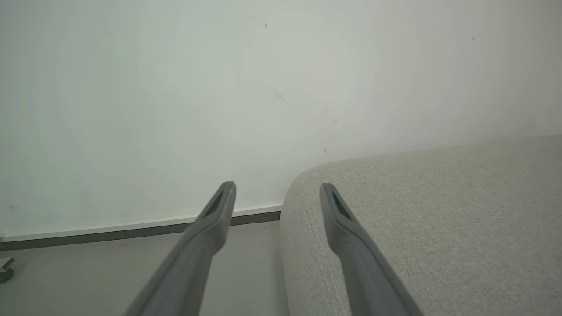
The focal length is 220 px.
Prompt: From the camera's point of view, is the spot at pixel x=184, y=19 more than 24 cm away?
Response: Yes.

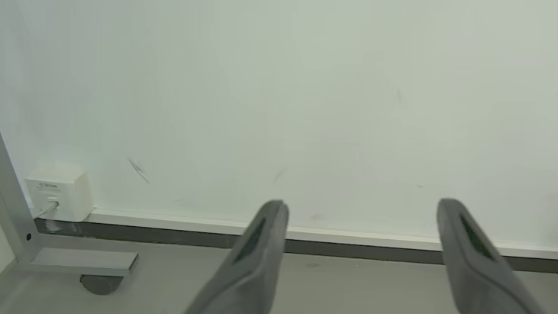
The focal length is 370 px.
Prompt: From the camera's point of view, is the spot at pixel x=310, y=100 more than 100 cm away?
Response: No.

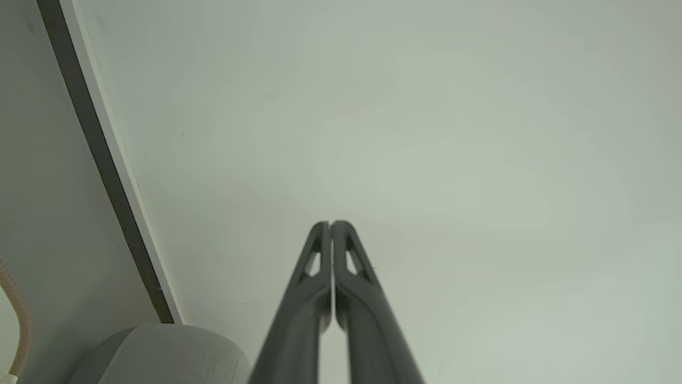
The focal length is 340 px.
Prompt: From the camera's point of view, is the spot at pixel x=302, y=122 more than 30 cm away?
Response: Yes.

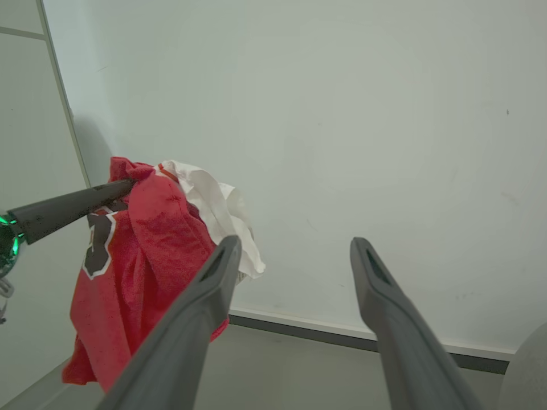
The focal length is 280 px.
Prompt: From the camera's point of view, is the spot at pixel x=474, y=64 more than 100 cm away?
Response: No.

